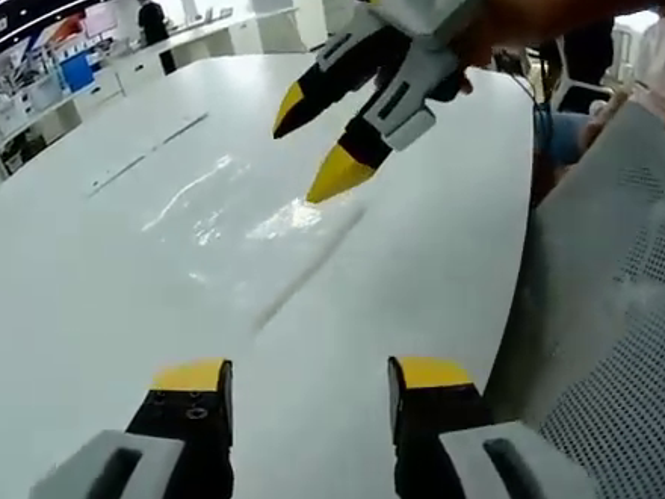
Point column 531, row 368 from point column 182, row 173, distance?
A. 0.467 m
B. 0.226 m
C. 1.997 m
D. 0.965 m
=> A
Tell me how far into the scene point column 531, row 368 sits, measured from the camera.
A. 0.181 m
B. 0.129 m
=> A
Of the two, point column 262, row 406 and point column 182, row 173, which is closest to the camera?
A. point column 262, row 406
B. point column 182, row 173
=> A
